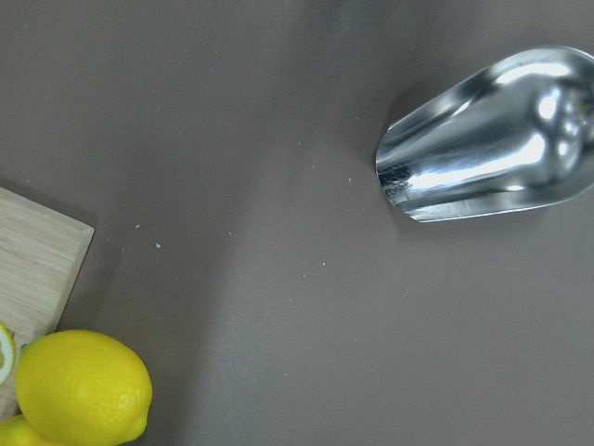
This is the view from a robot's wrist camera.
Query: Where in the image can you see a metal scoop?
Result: <492, 158>
